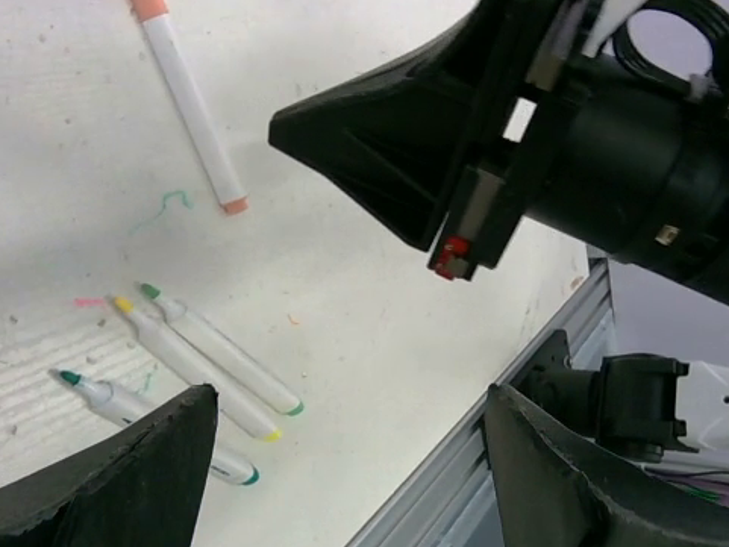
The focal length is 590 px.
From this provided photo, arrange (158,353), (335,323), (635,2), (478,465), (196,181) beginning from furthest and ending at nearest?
(478,465) → (335,323) → (196,181) → (158,353) → (635,2)

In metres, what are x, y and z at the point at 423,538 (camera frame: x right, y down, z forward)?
(0.043, 0.193, 0.421)

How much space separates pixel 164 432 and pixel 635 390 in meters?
0.448

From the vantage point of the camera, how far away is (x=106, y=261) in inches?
9.72

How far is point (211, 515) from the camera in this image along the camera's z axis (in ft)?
0.925

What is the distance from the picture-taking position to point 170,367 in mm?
267

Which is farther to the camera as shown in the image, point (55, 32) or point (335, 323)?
point (335, 323)

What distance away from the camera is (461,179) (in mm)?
183

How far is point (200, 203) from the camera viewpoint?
0.935 ft

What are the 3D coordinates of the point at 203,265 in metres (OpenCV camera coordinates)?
(-0.076, -0.003, 0.284)

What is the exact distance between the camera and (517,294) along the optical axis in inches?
22.39

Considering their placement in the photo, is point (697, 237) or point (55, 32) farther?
point (55, 32)

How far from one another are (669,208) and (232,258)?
0.666ft

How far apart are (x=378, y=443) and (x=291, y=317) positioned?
0.380 ft

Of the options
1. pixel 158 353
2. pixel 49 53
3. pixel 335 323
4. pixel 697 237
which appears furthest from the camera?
pixel 335 323

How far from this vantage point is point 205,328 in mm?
279

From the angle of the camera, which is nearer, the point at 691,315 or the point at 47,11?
the point at 47,11

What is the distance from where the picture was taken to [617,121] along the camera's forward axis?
16.5 cm

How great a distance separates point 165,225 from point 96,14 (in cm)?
8.9

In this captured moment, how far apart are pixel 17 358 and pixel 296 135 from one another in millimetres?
131

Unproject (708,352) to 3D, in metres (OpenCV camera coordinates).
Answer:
(0.444, 0.101, 0.735)

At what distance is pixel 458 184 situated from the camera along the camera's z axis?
18.5cm

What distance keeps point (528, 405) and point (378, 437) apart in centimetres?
27.7
